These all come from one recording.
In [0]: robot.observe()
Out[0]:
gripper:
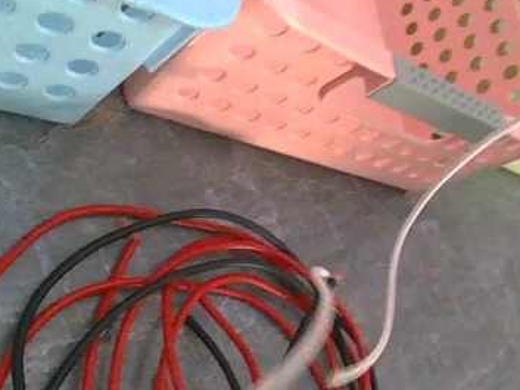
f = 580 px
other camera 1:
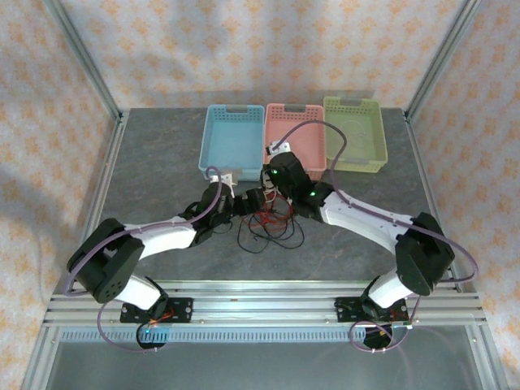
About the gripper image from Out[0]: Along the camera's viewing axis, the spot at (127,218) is 8.1 in out.
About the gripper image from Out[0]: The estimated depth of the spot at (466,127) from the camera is 9.2 in.
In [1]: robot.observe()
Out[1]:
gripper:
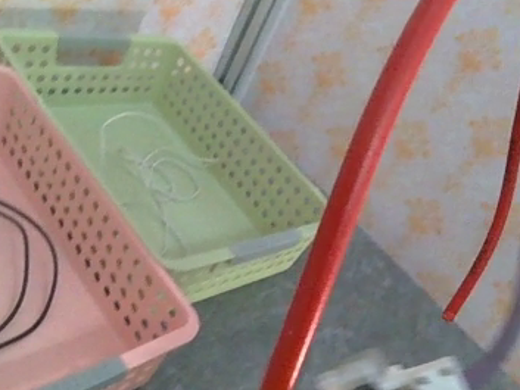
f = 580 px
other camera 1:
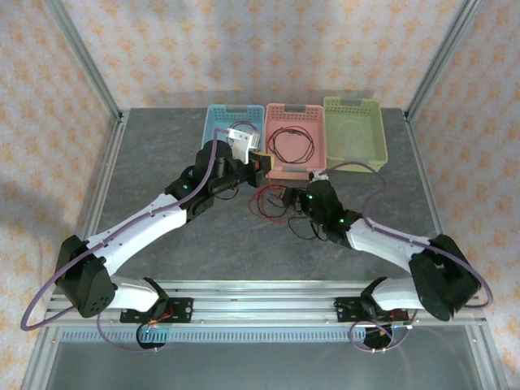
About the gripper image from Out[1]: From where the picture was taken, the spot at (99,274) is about 17.6 in away.
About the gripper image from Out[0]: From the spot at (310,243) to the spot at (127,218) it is 3.7 in.
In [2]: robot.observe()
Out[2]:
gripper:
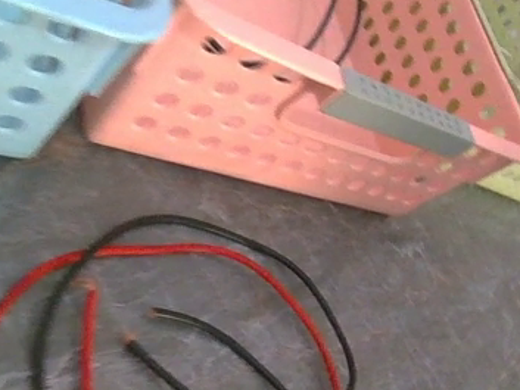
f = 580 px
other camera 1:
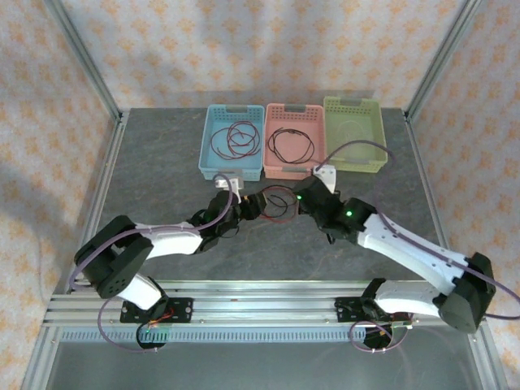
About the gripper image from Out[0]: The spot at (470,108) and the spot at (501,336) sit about 7.4 in from each other.
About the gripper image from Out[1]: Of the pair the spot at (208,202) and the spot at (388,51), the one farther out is the spot at (388,51).
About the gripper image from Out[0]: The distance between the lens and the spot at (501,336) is 14.0 in.
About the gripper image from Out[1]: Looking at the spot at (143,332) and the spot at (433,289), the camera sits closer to the spot at (143,332).
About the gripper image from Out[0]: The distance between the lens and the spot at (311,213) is 10.8 in.
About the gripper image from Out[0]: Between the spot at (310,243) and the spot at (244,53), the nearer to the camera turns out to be the spot at (244,53).
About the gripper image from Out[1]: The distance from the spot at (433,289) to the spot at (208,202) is 12.5 in.
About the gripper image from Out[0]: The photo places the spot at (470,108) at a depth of 9.0 in.
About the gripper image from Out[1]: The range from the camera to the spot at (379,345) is 22.0 in.
